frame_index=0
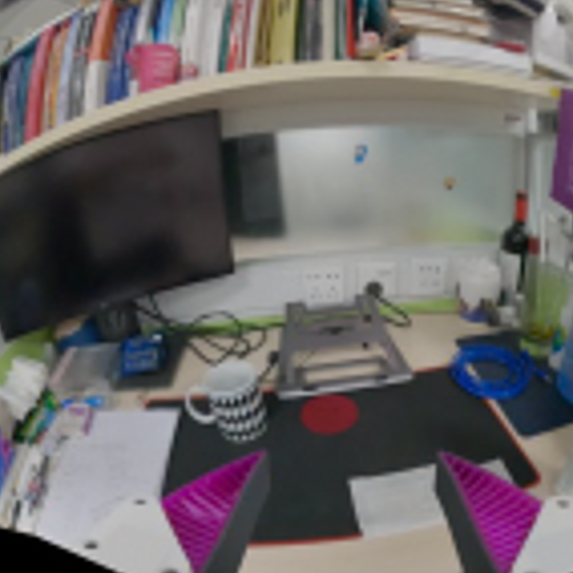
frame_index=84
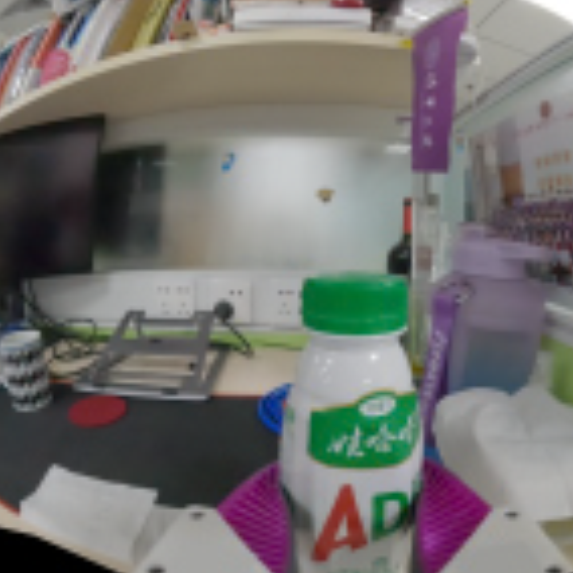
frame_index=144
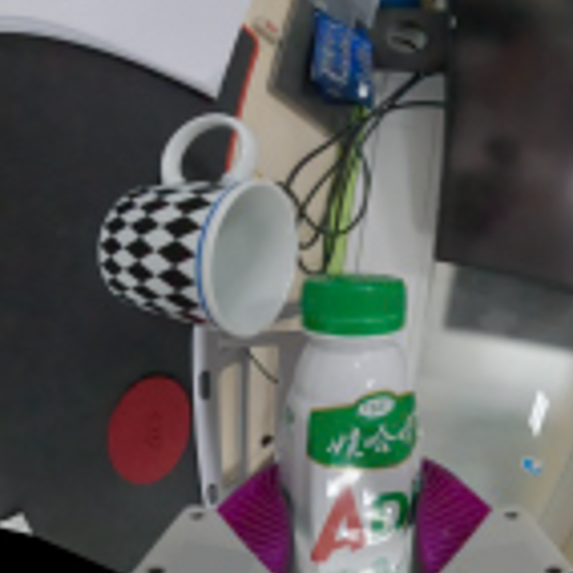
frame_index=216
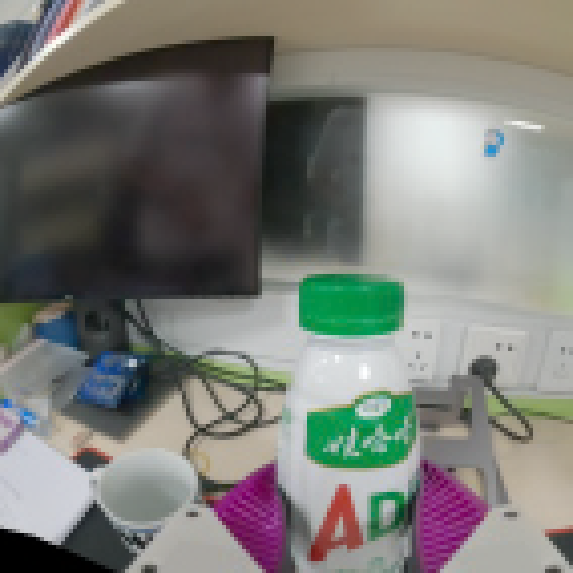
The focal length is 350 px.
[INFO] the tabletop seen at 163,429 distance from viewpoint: 40.8 cm
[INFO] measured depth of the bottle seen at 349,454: 9.3 cm
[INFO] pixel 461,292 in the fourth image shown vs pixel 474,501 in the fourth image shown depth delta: 32.6 cm
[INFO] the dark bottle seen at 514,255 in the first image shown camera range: 63.9 cm
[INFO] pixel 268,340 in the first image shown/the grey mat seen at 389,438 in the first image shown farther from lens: pixel 268,340 in the first image shown
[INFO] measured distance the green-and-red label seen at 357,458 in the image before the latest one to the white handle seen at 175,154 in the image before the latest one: 18.6 cm
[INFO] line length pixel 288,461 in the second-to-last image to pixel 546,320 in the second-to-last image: 41.8 cm
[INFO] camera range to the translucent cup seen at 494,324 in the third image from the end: 24.0 cm
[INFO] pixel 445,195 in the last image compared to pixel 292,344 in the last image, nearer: pixel 445,195 in the last image
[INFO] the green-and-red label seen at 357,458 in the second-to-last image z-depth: 9.5 cm
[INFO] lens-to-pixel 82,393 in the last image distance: 43.4 cm
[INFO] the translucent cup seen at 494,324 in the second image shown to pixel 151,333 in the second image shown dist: 60.8 cm
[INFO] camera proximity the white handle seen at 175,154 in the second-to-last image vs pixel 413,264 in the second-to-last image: the white handle seen at 175,154 in the second-to-last image
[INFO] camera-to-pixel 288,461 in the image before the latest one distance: 10.7 cm
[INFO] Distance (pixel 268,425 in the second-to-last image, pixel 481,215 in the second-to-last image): 34.5 cm
